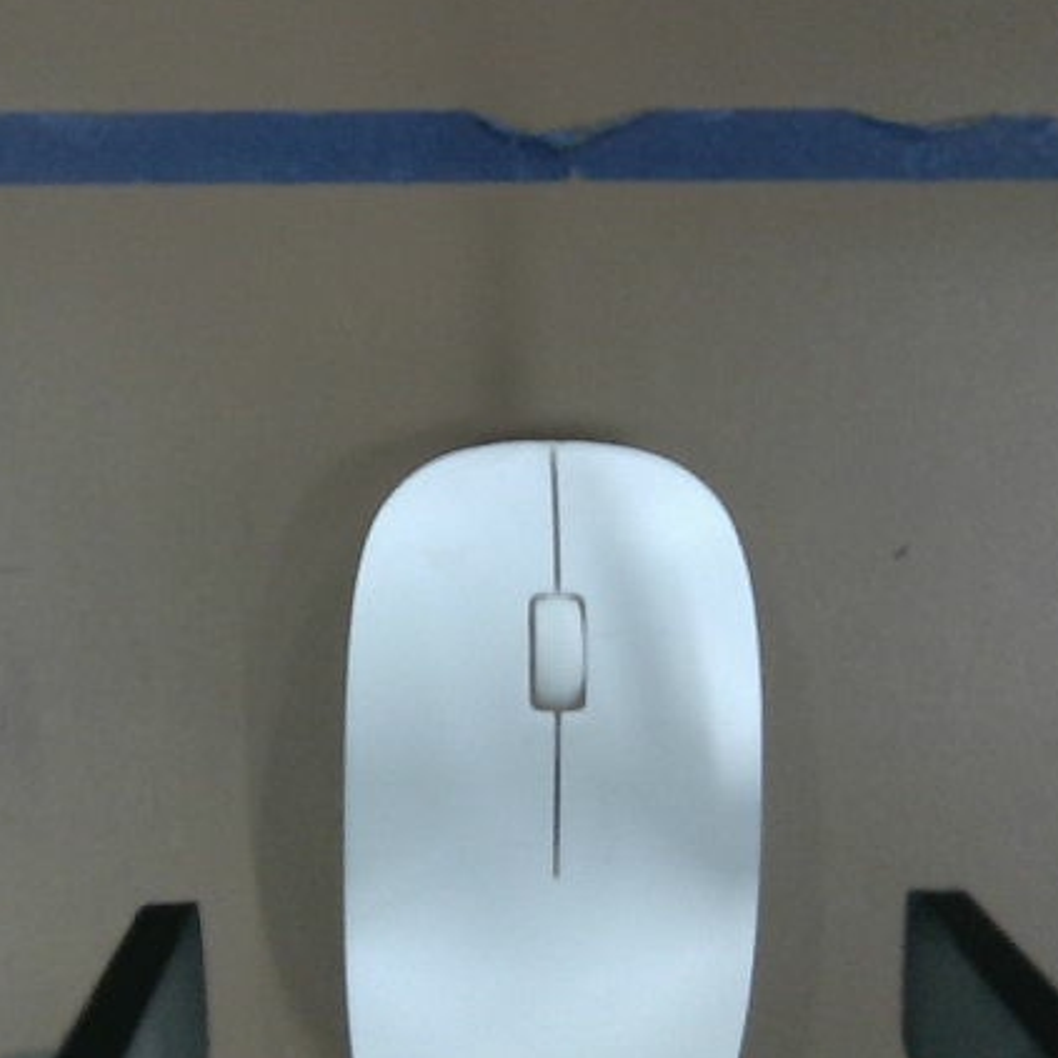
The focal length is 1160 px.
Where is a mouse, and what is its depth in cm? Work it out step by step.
Position in the image: (551, 674)
Edges: (346, 772), (761, 772)
Apparent span = 761 - 346 = 415 px
Actual span ≈ 5.8 cm
Depth = focal length * actual span / apparent span = 1160 * 5.8 / 415 = 16.2 cm
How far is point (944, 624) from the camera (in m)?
0.18
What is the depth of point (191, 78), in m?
0.17
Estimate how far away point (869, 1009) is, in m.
0.19
